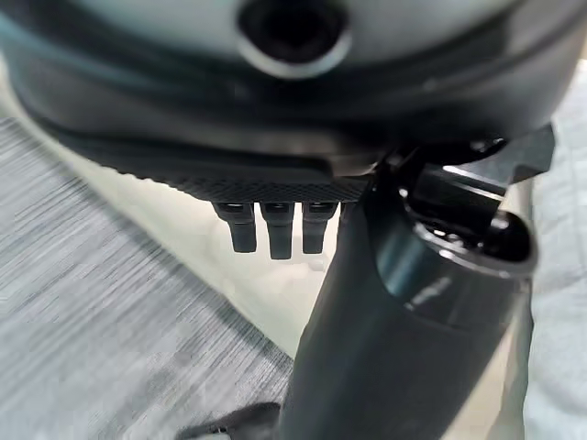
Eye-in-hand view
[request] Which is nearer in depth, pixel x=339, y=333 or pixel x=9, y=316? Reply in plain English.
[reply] Pixel x=339, y=333 is in front.
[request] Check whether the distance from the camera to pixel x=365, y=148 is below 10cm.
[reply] yes
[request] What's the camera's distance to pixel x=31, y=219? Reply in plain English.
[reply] Close to 56.8cm.
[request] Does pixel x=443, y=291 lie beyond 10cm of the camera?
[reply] no
